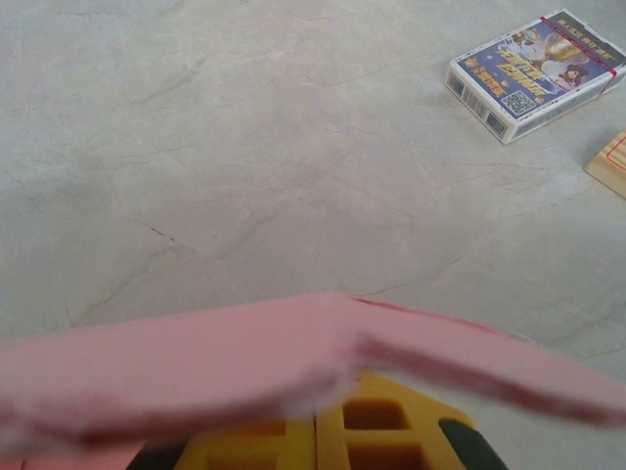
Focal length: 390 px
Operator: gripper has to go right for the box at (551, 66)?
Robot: Yep.
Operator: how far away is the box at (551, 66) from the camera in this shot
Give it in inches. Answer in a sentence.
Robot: Seen from the camera, the box at (551, 66) lies at a depth of 8.8 in.
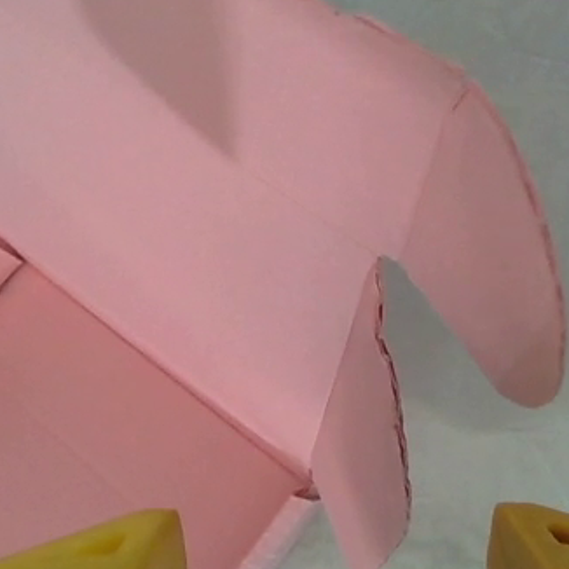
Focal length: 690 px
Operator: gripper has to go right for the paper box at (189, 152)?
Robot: Nope.
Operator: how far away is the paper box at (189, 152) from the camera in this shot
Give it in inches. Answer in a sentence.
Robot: Seen from the camera, the paper box at (189, 152) lies at a depth of 5.0 in.
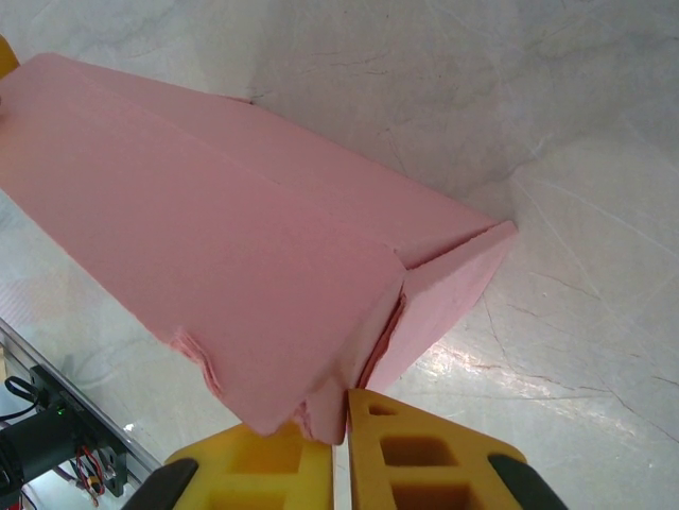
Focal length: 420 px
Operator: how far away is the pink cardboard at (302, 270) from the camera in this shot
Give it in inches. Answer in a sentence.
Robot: Seen from the camera, the pink cardboard lies at a depth of 3.3 in.
